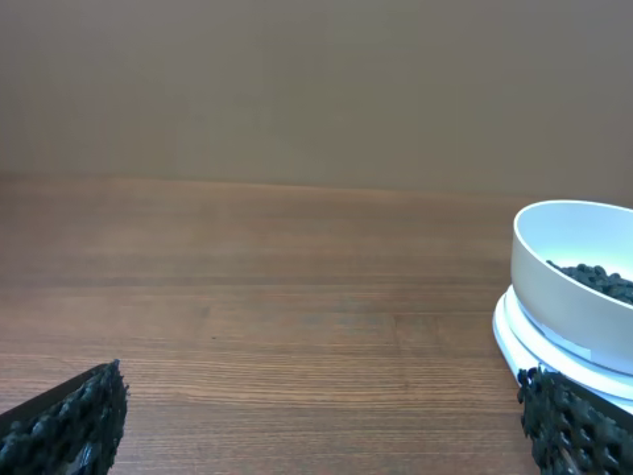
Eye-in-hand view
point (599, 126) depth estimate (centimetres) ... 57.7
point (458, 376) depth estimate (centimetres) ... 31.7
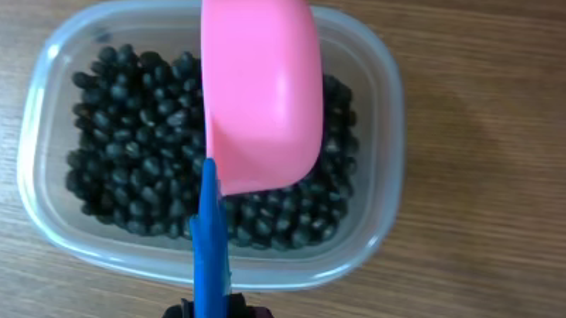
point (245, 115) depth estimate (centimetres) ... 12.4
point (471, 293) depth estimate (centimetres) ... 24.8
